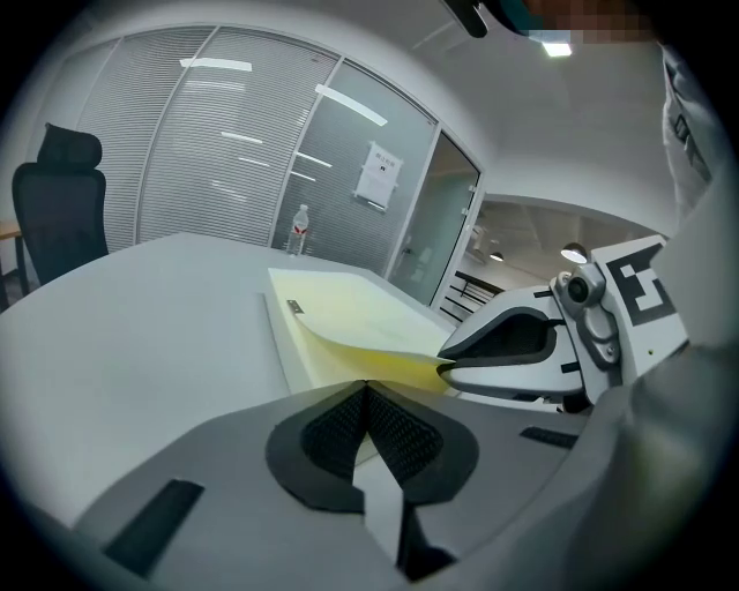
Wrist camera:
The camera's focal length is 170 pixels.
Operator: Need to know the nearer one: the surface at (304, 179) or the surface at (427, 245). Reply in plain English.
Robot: When the surface at (304, 179) and the surface at (427, 245) are compared by distance to the camera, the closer is the surface at (304, 179).
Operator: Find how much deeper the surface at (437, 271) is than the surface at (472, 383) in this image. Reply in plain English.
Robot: The depth gap between the surface at (472, 383) and the farther surface at (437, 271) is 2.03 metres.
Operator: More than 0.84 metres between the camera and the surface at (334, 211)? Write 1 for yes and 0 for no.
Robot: 1
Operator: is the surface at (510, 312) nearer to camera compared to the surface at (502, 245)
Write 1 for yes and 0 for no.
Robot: 1
